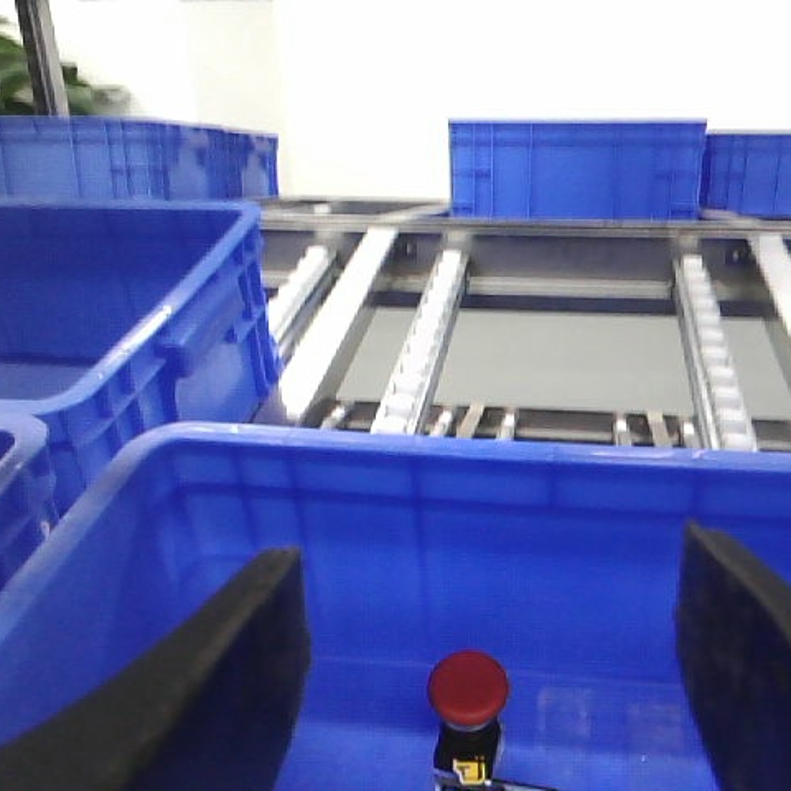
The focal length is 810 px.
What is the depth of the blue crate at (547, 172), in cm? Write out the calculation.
Real span ~ 42.1 cm
Opposite edges: (452, 170), (701, 170)
Apparent span = 701 - 452 = 249 px
Depth = focal length * real span / apparent span = 810 * 42.1 / 249 = 137.0 cm
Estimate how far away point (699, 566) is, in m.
0.10
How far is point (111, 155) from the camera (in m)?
1.44
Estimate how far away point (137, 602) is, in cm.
40.4
